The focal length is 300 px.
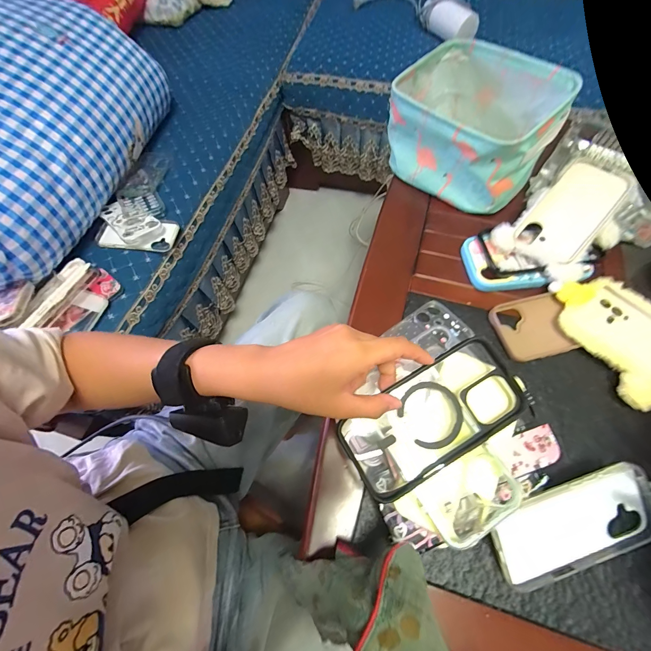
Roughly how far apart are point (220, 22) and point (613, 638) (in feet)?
4.829

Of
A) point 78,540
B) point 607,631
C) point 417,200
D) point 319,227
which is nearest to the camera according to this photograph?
point 78,540

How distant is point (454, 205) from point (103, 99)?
2.186 feet

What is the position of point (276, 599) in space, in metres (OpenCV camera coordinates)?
(-0.058, 0.327, 0.361)

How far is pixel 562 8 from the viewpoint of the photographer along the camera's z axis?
2.745 feet

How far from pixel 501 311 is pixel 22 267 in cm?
70.3

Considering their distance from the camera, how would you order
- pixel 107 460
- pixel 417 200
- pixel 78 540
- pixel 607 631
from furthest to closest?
pixel 417 200 > pixel 107 460 > pixel 607 631 > pixel 78 540

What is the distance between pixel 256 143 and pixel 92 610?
0.928 metres

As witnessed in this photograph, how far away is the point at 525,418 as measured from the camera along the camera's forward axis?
277 millimetres

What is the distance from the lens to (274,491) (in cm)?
76.0

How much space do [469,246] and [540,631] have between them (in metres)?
0.406

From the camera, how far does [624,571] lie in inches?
10.67

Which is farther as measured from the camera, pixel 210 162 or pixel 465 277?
pixel 210 162

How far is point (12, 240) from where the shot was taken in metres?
0.445

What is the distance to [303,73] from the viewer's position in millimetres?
836

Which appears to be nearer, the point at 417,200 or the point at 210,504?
the point at 210,504

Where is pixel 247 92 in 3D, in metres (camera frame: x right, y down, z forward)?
(-0.205, -0.616, 0.797)

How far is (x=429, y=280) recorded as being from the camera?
16.19 inches

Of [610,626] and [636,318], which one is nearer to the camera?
[610,626]

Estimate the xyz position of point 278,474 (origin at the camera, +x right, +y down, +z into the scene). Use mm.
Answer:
(-120, 382, 772)

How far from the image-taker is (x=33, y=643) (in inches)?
6.53

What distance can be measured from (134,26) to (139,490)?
1.300 metres

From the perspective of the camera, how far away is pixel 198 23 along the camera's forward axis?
2.938 ft
